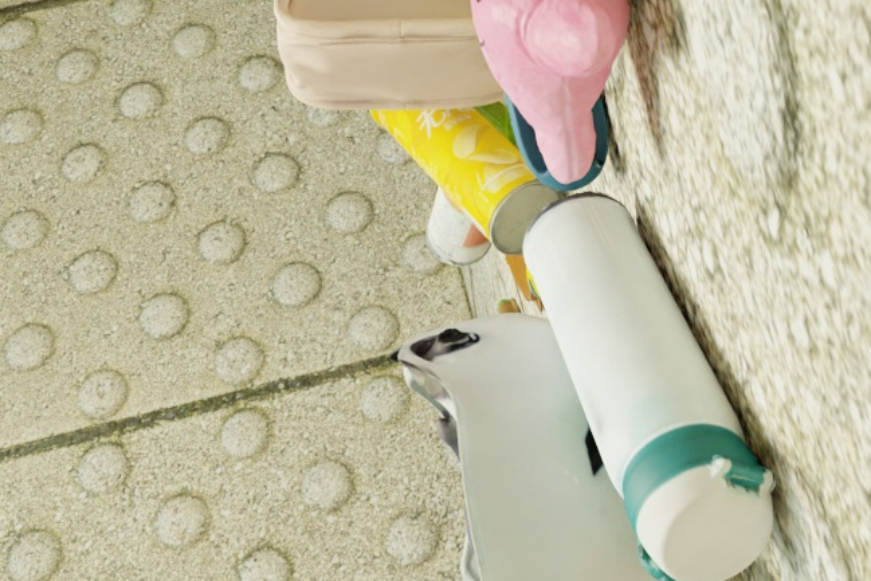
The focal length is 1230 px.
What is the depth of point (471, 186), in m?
0.989
